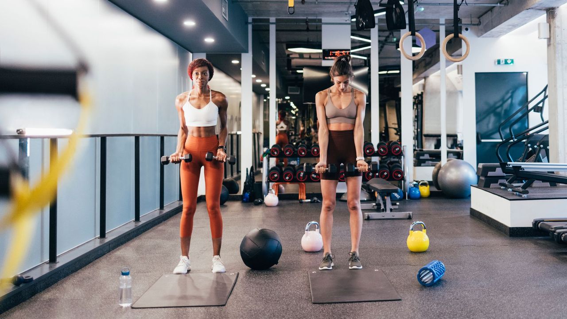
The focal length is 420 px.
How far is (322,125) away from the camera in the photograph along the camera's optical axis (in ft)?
9.76

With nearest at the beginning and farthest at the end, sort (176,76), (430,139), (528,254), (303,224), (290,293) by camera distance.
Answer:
(290,293) → (528,254) → (303,224) → (176,76) → (430,139)

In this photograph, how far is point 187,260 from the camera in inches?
118

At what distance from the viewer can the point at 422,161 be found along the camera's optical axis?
26.1 feet

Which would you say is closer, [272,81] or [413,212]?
[413,212]

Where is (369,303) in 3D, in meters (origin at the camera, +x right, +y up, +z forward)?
(0.48, -0.81, 2.36)

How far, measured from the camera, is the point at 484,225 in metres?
4.59

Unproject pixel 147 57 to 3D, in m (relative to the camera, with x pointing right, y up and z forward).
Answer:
(-1.61, 1.20, 4.96)

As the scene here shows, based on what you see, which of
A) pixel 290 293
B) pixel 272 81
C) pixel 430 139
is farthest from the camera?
pixel 430 139

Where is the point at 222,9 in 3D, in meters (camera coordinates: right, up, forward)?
(-0.74, 1.82, 5.09)

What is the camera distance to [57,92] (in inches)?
123

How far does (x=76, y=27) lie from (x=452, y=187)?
5617 millimetres

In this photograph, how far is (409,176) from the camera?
674 centimetres

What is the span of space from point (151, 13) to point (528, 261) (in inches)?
167

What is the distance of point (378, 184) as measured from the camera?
531 cm

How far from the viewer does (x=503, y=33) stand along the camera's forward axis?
7102 millimetres

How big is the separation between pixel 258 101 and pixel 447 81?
18.9 ft

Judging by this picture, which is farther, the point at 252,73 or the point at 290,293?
the point at 252,73

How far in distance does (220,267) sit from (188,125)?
1030mm

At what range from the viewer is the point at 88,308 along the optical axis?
7.74 ft

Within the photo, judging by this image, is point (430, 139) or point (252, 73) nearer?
point (252, 73)

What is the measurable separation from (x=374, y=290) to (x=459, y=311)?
1.62 ft

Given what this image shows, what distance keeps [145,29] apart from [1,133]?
2.77 meters
